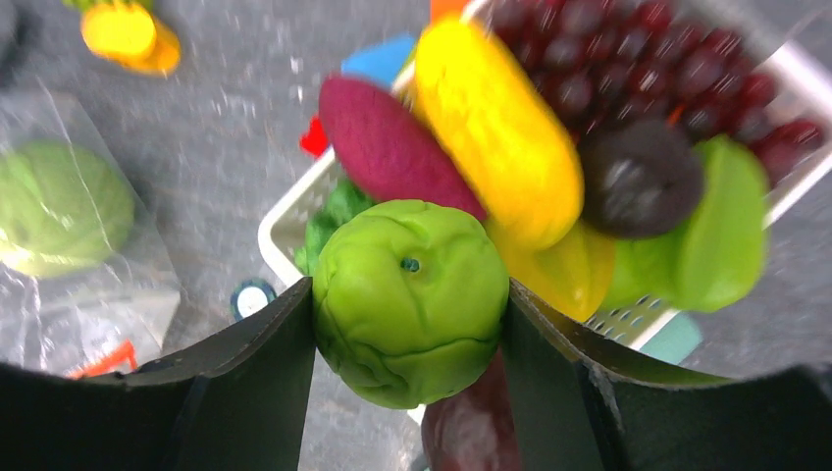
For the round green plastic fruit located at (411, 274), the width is 0.056 m.
